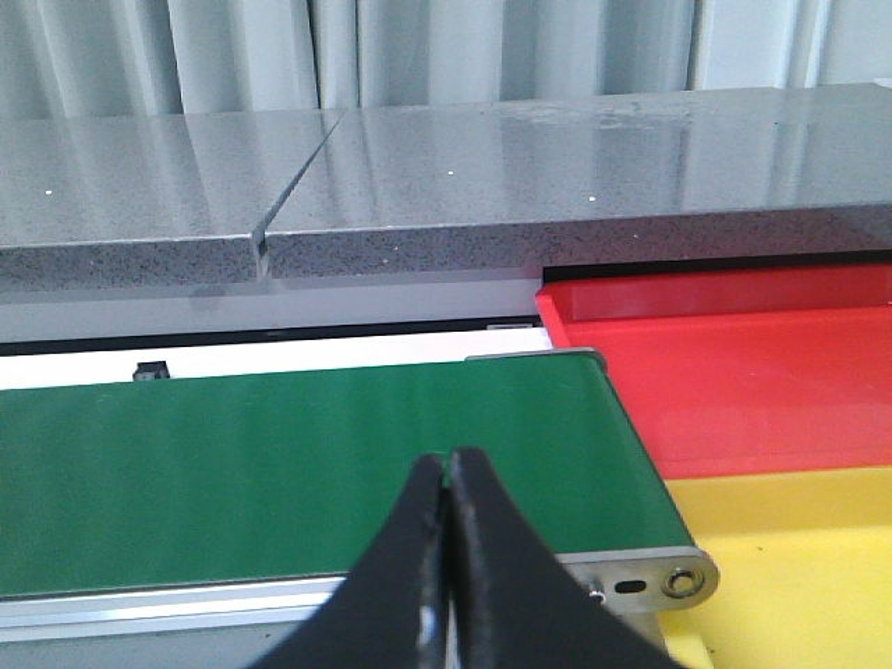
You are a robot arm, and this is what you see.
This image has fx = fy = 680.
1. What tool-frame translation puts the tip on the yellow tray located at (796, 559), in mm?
164 right, then 147 down, then 162 forward
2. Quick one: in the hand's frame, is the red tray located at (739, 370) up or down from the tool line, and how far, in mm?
131 down
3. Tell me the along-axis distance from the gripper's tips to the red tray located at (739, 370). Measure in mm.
336
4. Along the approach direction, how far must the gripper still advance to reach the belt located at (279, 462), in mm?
163
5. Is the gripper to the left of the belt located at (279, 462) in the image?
No
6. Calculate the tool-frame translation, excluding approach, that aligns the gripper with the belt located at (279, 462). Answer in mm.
74 left, then 94 down
